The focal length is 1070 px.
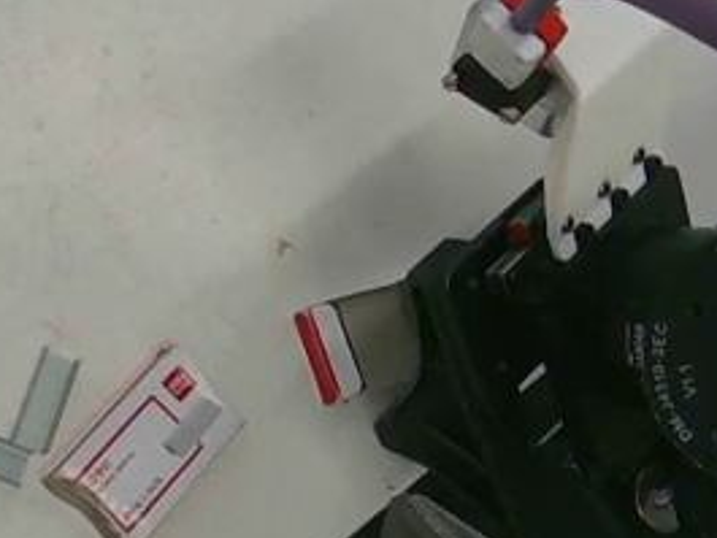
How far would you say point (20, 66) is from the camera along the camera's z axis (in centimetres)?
38.3

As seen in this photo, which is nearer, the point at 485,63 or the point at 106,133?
the point at 485,63

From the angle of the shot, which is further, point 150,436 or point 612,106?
point 150,436

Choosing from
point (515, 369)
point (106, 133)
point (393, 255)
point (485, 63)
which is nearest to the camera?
point (485, 63)

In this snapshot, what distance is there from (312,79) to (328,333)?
4.30 inches

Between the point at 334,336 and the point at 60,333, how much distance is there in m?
0.109

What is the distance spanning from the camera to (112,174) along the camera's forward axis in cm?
39.1

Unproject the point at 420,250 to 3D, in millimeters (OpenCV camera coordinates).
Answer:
(25, -7, 458)

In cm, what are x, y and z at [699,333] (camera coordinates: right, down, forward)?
(7.1, 1.4, 24.0)

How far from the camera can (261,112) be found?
43.4cm

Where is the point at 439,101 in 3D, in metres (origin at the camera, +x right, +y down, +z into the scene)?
(0.033, -0.072, 0.487)

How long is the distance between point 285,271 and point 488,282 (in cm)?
11.6

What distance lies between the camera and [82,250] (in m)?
0.376

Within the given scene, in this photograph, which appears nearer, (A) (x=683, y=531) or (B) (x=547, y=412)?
(B) (x=547, y=412)

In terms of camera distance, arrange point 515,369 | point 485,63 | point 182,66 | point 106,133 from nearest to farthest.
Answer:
point 485,63, point 515,369, point 106,133, point 182,66

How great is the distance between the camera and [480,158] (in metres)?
0.490

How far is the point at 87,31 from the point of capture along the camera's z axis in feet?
1.320

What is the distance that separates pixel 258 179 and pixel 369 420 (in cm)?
10.4

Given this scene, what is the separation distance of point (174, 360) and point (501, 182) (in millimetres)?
187

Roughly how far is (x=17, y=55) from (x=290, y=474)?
0.184 meters

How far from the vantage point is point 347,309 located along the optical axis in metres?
0.425

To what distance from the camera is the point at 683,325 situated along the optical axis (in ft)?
0.797

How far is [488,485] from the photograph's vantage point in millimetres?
369
